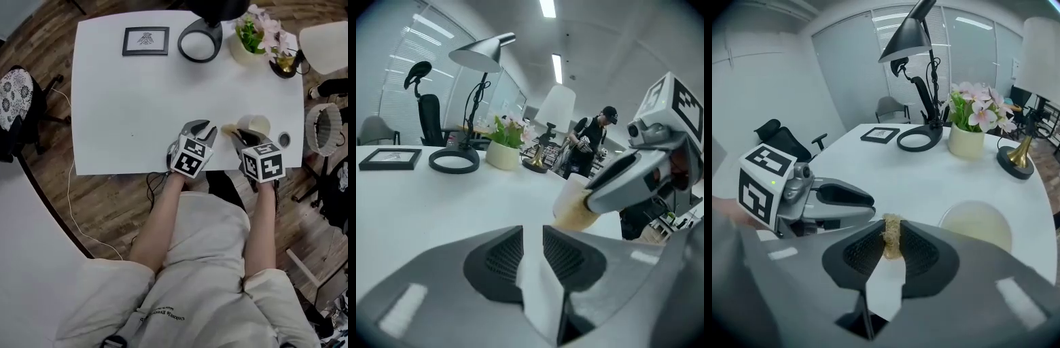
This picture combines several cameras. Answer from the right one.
The tan scrubber at <891, 230> has a depth from the camera of 10.2 cm.
The z-distance from the camera to the cup at <976, 226> is 13.3 cm.
The depth offset of point <848, 84> relative to point <910, 156> is 110.8 cm.
Seen from the camera, point <868, 210> lies at a depth of 14.6 cm.
